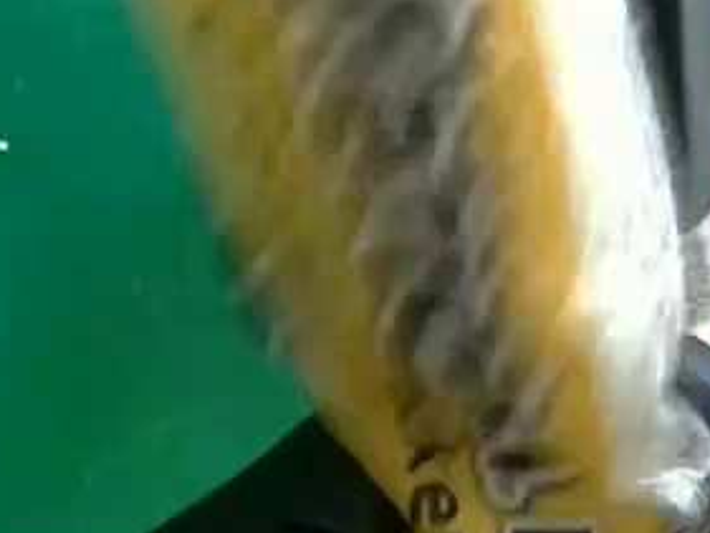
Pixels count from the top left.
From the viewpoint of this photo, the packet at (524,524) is 2.7 in away.
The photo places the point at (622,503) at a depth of 2.7 in.
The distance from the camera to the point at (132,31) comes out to 10.2 in.
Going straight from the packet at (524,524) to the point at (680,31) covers 1.9 in.
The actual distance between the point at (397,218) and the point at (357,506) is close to 0.9 in.
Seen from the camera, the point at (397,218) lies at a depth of 2.5 in.
